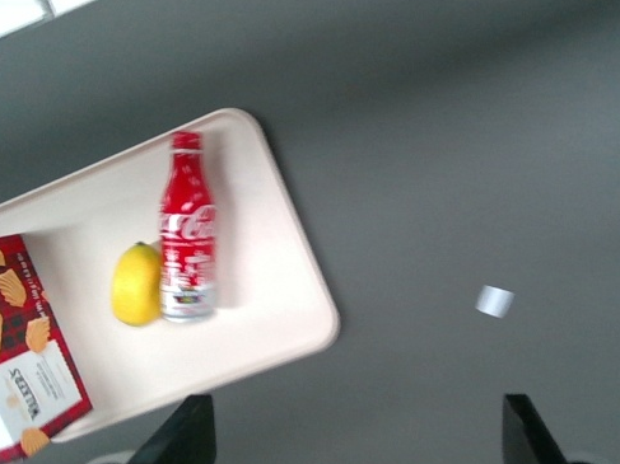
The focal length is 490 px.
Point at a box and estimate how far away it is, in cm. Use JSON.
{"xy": [28, 393], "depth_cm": 46.7}
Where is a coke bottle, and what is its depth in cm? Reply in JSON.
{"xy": [187, 206], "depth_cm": 46.6}
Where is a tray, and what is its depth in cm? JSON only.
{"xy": [79, 221], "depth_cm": 52.2}
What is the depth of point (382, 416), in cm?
53.6
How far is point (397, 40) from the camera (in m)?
0.488
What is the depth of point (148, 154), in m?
0.512
